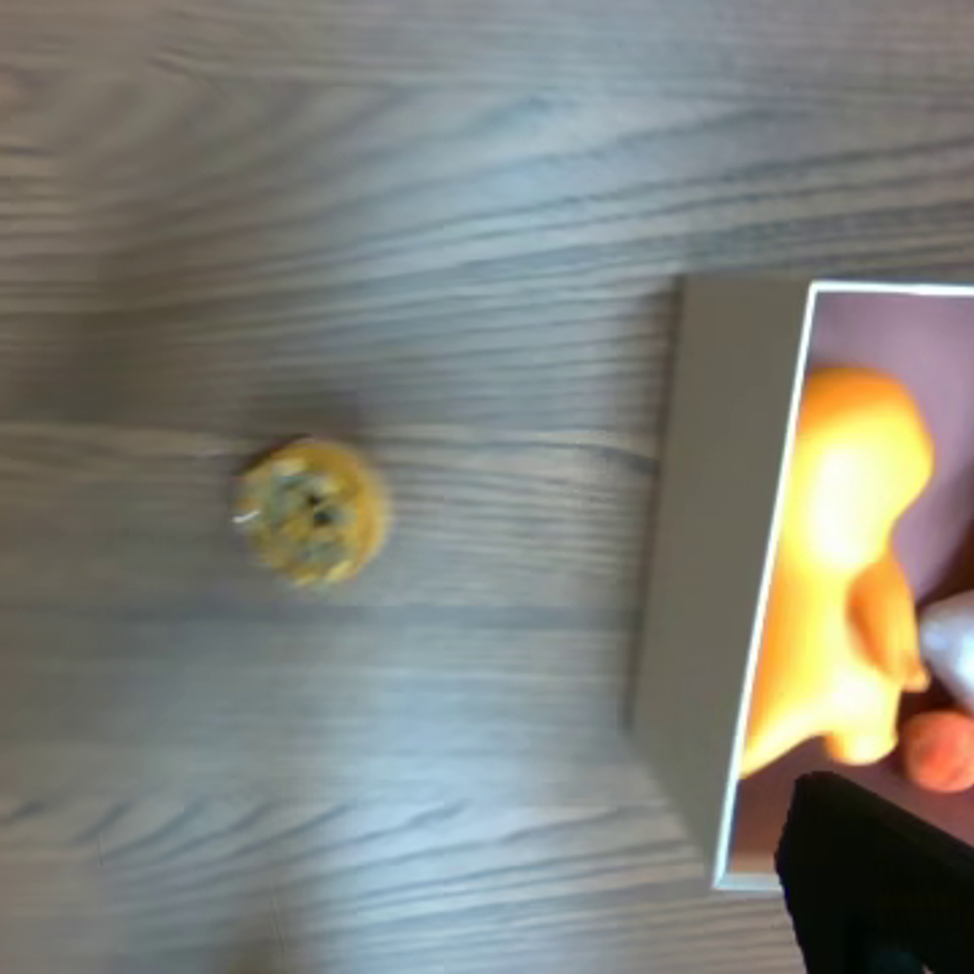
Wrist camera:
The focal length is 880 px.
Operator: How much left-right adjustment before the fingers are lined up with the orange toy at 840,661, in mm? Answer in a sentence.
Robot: The lateral offset of the orange toy at 840,661 from the gripper fingertips is 163 millimetres to the right.
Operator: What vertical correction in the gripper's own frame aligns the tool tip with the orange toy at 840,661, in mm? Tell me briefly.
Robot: Move 110 millimetres down.
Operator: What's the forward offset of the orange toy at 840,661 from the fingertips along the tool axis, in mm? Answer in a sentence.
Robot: The forward distance from the fingertips along the gripper's pointing direction to the orange toy at 840,661 is 170 millimetres.
